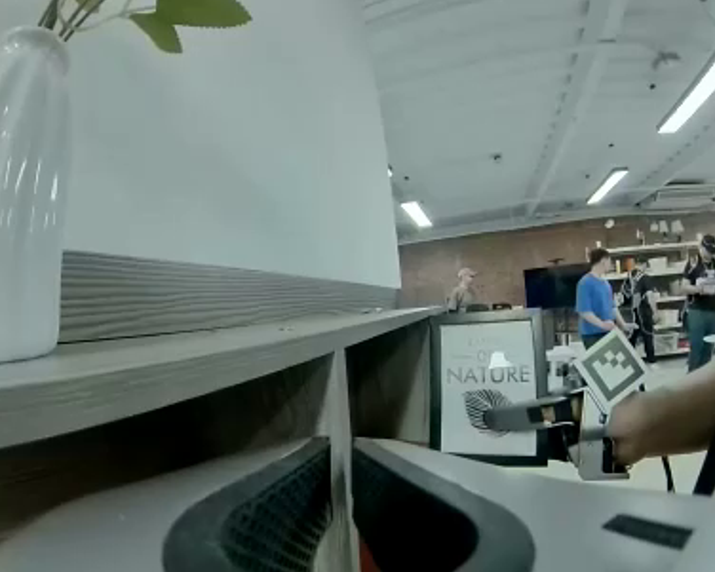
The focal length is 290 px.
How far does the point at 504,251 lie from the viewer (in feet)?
13.43

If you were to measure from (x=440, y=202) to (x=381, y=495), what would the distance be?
4250 millimetres

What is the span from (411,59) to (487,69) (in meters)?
0.62

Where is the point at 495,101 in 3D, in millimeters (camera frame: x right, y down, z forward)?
(1232, -1644, 2203)

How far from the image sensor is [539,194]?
144.83 inches

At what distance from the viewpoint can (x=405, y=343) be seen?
437mm

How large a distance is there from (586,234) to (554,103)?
2.63 meters

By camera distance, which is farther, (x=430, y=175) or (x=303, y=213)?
(x=430, y=175)

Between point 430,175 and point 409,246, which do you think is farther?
point 409,246

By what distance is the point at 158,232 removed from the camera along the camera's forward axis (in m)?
0.18

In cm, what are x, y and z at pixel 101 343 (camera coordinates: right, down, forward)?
(-13.2, 2.8, 11.5)

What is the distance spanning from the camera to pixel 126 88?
15.6cm

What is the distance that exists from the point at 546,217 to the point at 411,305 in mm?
4483

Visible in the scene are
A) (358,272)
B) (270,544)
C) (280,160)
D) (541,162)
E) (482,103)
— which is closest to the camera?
(270,544)

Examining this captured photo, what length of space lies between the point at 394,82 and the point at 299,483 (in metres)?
2.53

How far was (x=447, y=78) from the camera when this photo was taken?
1.95 m

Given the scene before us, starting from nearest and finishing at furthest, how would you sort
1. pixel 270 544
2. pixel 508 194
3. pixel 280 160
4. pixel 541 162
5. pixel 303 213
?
1. pixel 270 544
2. pixel 280 160
3. pixel 303 213
4. pixel 541 162
5. pixel 508 194

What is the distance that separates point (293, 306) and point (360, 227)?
0.30m

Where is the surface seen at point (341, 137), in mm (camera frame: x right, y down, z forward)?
(-30, -292, 531)

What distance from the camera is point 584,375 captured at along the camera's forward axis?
0.829 feet

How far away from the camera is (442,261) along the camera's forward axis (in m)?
4.25

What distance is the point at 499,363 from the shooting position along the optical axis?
354 mm

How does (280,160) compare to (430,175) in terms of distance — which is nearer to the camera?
(280,160)
